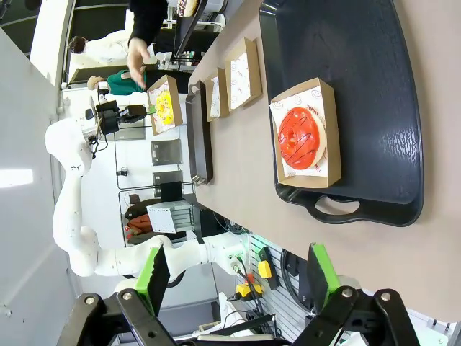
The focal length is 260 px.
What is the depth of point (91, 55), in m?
2.038
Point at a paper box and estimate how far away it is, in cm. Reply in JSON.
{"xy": [238, 66], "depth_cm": 60.6}
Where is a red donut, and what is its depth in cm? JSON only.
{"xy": [301, 132], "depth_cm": 36.7}
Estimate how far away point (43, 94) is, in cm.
297.5
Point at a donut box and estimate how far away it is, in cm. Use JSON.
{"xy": [303, 111], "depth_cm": 36.3}
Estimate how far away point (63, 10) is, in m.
3.212
